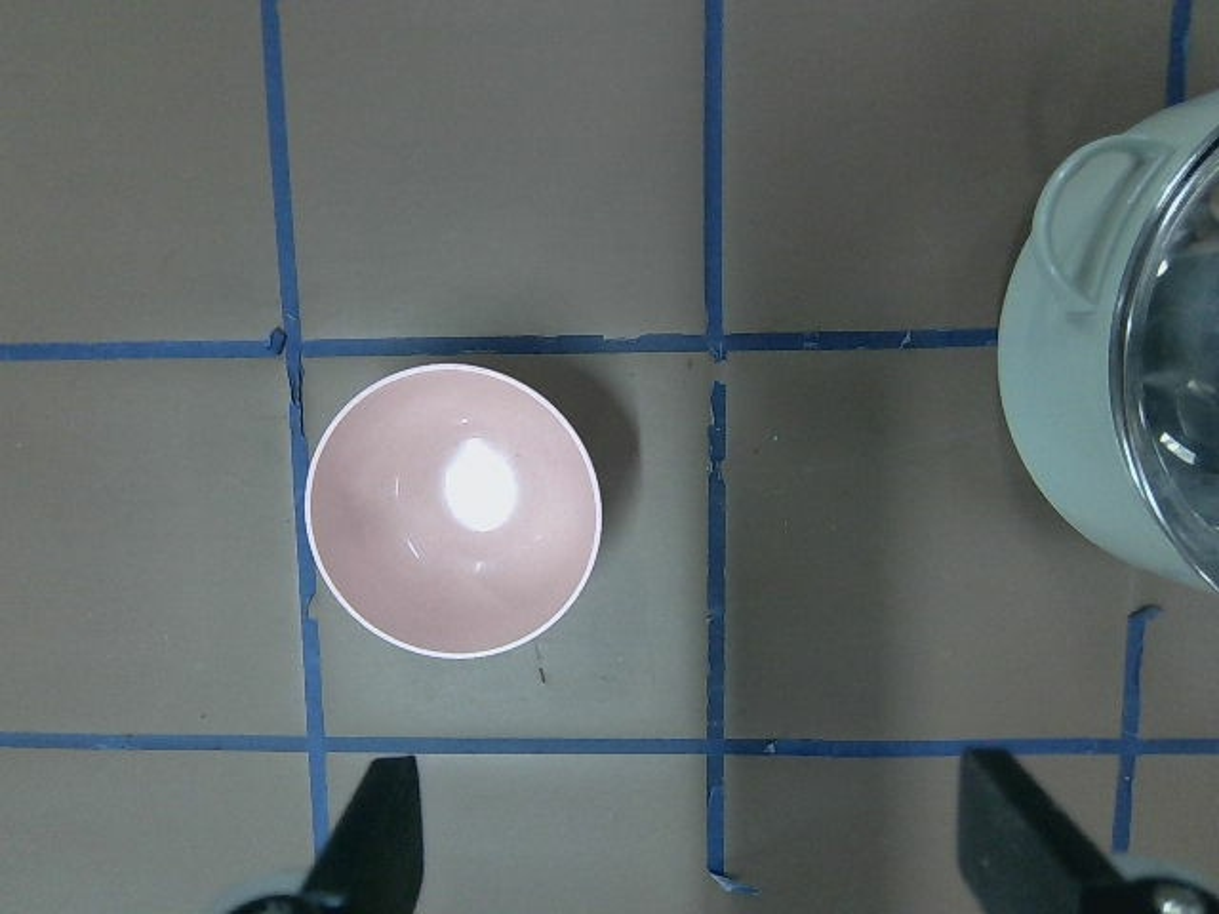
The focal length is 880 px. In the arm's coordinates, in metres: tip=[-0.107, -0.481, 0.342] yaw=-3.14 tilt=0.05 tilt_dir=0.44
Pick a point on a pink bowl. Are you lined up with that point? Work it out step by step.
Pink bowl: at (452, 511)
Where the gripper would land: (664, 483)
Offset right in the image ≈ -0.120 m
Offset up in the image ≈ -0.014 m
Image right, in the arm's axes = (cos(yaw), sin(yaw)) = (cos(-3.14), sin(-3.14)) = (-1.000, -0.002)
Image up, in the arm's axes = (-sin(yaw), cos(yaw)) = (0.002, -1.000)
Move = offset right · image right + offset up · image up = -0.120 · (-1.000, -0.002) + (-0.014) · (0.002, -1.000) = (0.120, 0.014) m
Target = tip + move = (-0.107, -0.481) + (0.120, 0.014) = (0.013, -0.467) m
Distance to move = √(0.120² + 0.014²) = 0.121 m
Lined up (within 0.02 m)? 0.121 ≥ 0.02, so no
